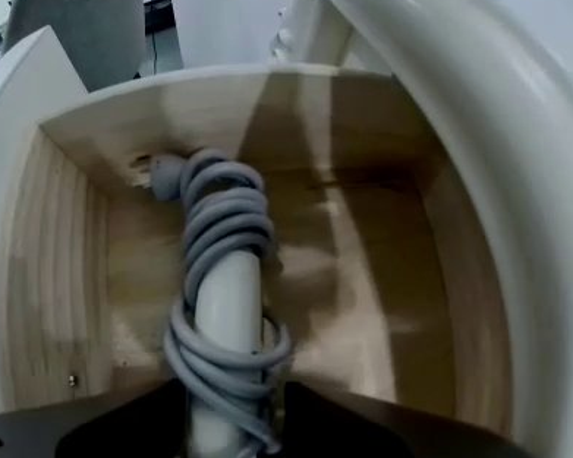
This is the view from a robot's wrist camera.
Q1. What's the depth of the surface at (282, 281) in this frame? No need to be exact.
A1. approx. 0.13m

Q2. How far is the surface at (289, 116) from me, looking through this camera? No need to be exact.
A2. approx. 0.12m

Q3. what is the distance from camera to the surface at (192, 98) minus the distance to the surface at (216, 435)
No need to be exact.
A3. approx. 0.03m

Q4. Which one is deeper in the image, the surface at (378, 297) or the surface at (217, 315)?
A4. the surface at (378, 297)

Q5. What's the range from the camera to the surface at (198, 258)? No need to be exact.
A5. approx. 0.09m

